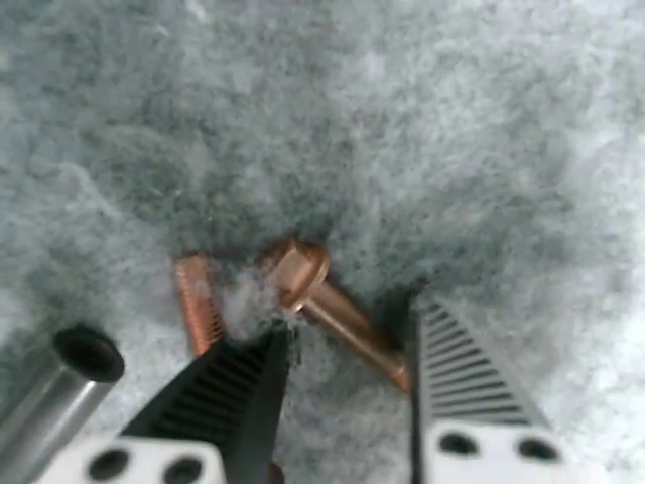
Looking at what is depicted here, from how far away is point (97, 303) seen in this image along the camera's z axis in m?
0.106

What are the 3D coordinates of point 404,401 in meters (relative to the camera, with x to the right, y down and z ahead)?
(0.024, 0.045, 0.130)

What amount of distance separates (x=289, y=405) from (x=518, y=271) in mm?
71

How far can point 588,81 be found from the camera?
0.108 m

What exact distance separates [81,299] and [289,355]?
0.051 meters

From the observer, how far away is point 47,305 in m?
0.105

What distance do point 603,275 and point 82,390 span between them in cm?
13.5

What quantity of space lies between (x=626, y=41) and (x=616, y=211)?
0.137 ft

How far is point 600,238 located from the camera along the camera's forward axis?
12.2 centimetres

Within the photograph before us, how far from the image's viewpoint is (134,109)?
0.095m

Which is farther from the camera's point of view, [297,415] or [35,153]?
[297,415]

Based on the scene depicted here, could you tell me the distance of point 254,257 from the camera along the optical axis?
10.9 cm

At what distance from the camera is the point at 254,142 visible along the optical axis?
0.101m

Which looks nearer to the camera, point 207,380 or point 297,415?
point 207,380

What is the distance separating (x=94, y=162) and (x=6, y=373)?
56mm

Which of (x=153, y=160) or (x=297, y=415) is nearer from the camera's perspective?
(x=153, y=160)

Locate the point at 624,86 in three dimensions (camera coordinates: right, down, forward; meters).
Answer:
(0.073, -0.038, 0.110)

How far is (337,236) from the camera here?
0.110 m

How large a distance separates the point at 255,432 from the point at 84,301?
0.050 metres

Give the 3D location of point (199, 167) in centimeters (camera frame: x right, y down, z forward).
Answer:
(-2.7, -1.6, 10.1)

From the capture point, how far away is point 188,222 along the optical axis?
4.09 inches
